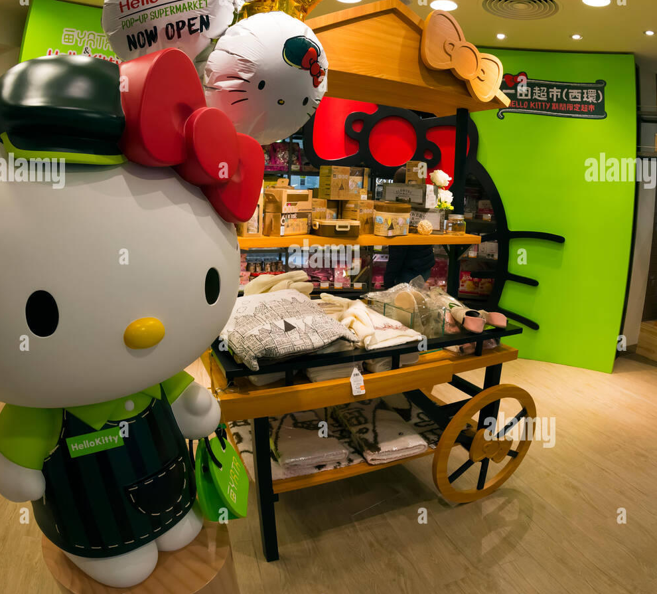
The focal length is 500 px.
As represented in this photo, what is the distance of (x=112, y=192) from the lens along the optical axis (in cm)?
87

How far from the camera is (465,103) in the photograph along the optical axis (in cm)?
242

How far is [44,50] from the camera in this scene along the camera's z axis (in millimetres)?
3501

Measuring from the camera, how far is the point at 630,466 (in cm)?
302

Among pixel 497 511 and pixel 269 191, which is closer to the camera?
pixel 269 191

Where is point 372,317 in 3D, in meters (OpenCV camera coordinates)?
(0.20, 0.09, 2.23)

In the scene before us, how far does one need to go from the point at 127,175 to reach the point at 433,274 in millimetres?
4255

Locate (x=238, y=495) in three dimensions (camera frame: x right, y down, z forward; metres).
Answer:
(-0.22, 0.48, 1.22)

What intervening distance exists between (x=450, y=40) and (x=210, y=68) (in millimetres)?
1383

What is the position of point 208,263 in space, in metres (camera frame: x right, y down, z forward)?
(-0.24, -0.07, 0.99)

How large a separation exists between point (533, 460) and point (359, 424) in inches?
50.0

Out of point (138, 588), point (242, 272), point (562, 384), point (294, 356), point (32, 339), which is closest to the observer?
point (32, 339)

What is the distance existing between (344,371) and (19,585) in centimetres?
151

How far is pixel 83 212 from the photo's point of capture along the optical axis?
0.84 metres

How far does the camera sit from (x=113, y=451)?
106 centimetres

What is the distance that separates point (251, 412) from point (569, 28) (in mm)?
3798

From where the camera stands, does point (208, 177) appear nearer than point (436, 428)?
Yes

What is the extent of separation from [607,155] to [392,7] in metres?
3.25

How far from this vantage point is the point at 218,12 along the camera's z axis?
1184mm

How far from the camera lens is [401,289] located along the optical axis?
2399 millimetres

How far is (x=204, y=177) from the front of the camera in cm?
95

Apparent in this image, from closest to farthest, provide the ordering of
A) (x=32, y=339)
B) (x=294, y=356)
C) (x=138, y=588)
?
(x=32, y=339) < (x=138, y=588) < (x=294, y=356)

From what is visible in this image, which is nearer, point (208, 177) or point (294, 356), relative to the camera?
point (208, 177)
